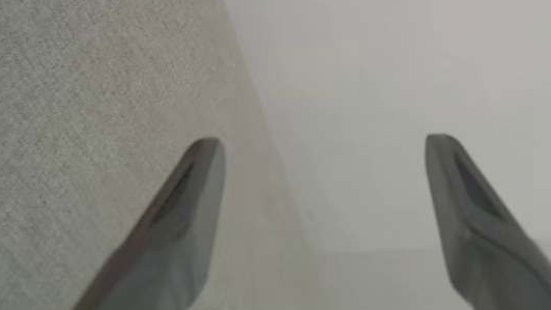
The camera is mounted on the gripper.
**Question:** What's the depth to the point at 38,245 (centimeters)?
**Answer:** 18.5 centimeters.

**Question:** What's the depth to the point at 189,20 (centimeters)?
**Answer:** 30.4 centimeters.

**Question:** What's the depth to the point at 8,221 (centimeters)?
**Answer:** 17.4 centimeters.

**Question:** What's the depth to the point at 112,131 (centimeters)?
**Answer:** 22.4 centimeters.

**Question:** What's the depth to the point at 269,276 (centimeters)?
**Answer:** 40.5 centimeters.

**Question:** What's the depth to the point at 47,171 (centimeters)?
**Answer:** 18.9 centimeters.

